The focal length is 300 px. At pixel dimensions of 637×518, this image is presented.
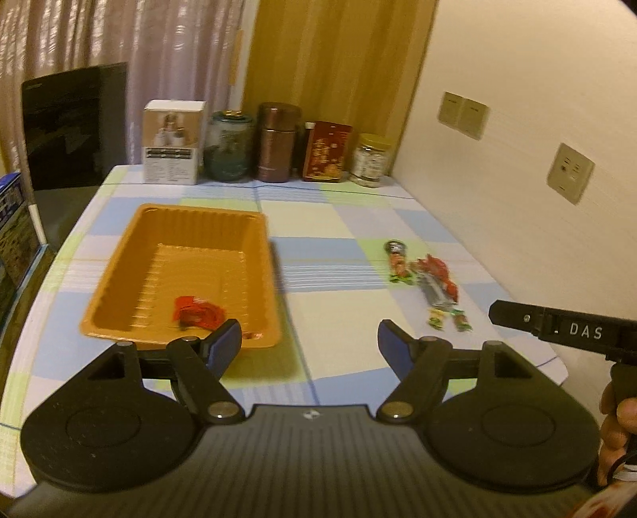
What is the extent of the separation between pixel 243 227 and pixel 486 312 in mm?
458

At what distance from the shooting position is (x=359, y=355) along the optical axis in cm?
36.2

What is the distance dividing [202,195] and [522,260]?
2.301ft

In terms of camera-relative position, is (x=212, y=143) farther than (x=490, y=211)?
Yes

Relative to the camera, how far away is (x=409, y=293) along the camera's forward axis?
47.9cm

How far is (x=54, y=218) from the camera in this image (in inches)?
28.80

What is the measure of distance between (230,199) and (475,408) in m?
0.636

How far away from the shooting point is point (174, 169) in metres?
0.614

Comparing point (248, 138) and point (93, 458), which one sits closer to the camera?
point (93, 458)

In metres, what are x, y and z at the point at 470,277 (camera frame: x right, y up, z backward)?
(0.337, -0.052, -0.558)

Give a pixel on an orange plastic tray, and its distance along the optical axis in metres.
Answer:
(120, 255), 0.324 metres

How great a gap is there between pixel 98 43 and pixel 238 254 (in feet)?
4.902

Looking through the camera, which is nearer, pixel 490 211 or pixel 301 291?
pixel 301 291

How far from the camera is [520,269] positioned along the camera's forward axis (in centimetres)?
50.3

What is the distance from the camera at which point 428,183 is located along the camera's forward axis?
0.777 m

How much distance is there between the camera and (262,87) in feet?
2.213

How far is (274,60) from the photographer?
638mm

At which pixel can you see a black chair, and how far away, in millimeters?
(76, 124), 598 millimeters

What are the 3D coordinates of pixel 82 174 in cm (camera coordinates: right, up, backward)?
(-69.7, 23.9, -69.4)
